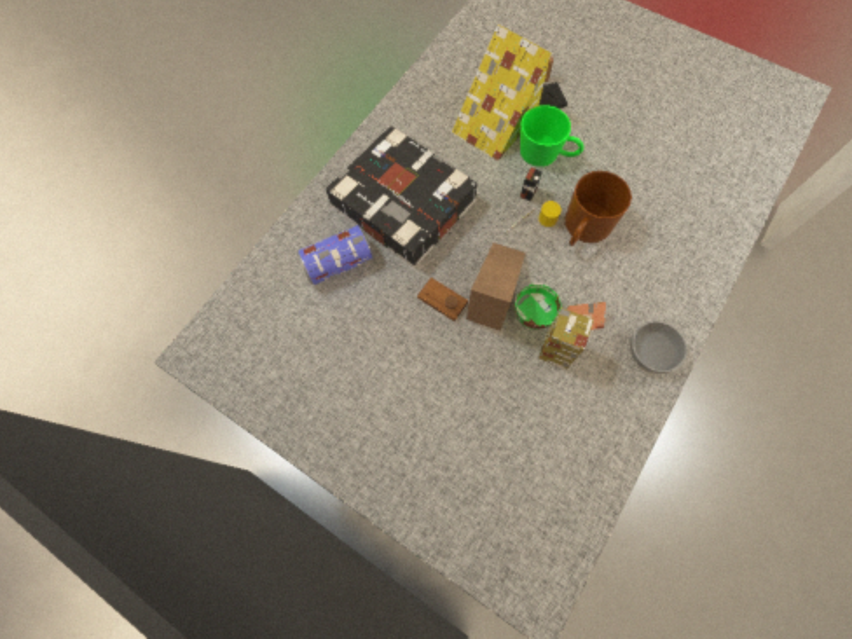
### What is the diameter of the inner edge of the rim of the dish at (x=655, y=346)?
8.2 centimeters

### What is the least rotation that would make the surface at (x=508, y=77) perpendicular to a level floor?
38 degrees

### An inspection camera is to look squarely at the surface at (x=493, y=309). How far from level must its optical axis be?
0 degrees

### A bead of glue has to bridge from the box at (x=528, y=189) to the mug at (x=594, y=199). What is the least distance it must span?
6.7 centimeters

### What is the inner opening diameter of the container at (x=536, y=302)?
7.5 centimeters

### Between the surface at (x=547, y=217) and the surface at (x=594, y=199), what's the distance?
11.0 centimeters

